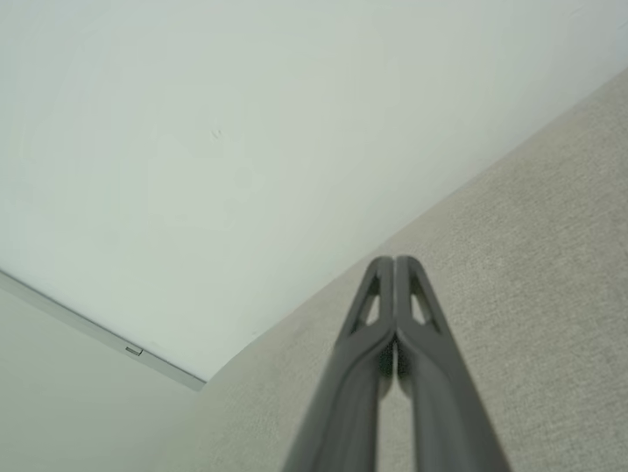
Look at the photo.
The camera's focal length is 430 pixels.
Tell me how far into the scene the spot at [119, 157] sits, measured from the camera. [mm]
Maybe 808 mm.

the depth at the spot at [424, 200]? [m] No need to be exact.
Roughly 0.69 m.

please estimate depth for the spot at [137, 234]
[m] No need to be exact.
Somewhere near 0.91 m.

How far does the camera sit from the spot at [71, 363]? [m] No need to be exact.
It's roughly 1.07 m from the lens.

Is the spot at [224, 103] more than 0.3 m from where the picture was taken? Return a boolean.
true

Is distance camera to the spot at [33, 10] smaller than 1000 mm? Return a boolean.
true

